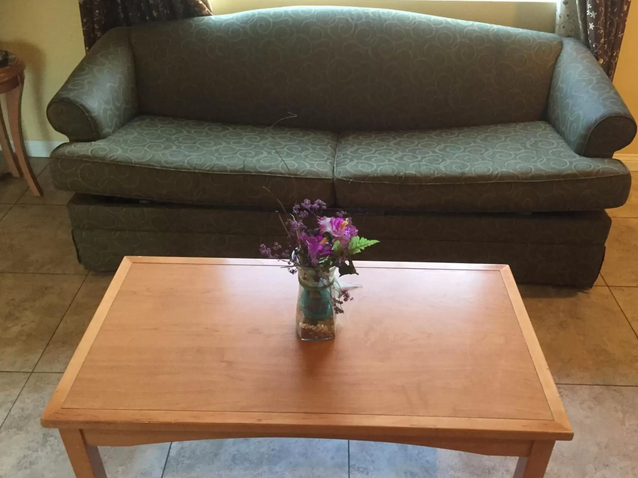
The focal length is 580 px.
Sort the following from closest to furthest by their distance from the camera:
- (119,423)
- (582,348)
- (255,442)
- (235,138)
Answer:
(119,423) < (255,442) < (582,348) < (235,138)

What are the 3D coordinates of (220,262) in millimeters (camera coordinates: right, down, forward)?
(-273, 64, 1602)

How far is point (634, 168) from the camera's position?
9.89 ft

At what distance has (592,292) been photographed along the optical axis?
7.09 feet

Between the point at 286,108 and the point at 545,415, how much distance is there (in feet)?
5.51

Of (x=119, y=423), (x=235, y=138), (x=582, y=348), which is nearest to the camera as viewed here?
(x=119, y=423)

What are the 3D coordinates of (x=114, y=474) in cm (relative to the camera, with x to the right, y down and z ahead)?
(-53, 61, 151)

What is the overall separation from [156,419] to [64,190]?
144cm

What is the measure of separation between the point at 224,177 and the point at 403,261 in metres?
0.71

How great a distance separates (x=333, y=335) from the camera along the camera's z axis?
1.33m

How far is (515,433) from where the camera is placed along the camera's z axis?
1121mm

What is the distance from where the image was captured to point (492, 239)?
2064mm

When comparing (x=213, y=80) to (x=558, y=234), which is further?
(x=213, y=80)

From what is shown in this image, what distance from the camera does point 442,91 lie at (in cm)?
239

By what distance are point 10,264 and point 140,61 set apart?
0.97m

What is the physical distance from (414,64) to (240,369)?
1.61 metres

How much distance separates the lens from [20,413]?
1663 millimetres

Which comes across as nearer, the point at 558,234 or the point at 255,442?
the point at 255,442

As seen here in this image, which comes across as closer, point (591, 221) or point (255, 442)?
point (255, 442)

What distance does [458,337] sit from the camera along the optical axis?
1.35 metres

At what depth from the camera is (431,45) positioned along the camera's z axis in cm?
237

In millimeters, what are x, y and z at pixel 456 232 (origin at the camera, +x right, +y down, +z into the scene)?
(492, -24, 2054)

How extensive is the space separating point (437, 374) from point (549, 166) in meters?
1.07
